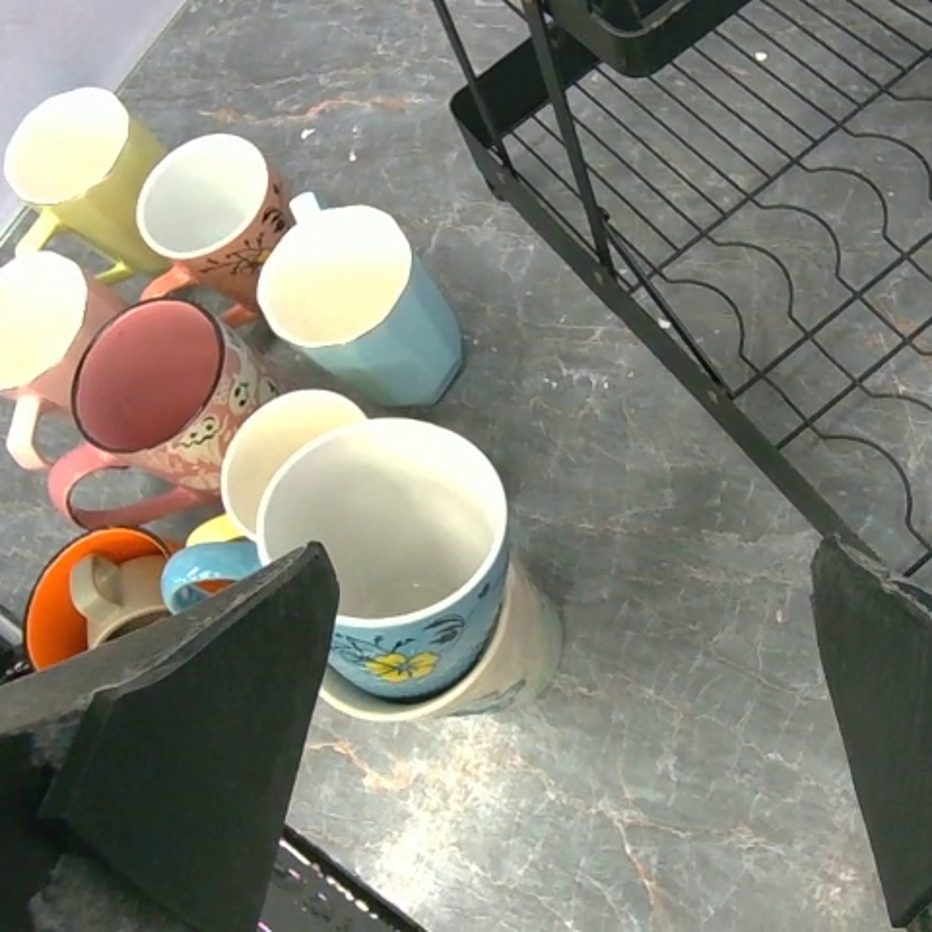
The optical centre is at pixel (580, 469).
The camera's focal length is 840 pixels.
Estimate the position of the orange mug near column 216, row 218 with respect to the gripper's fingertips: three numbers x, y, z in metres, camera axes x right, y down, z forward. (-0.204, -0.159, 0.324)
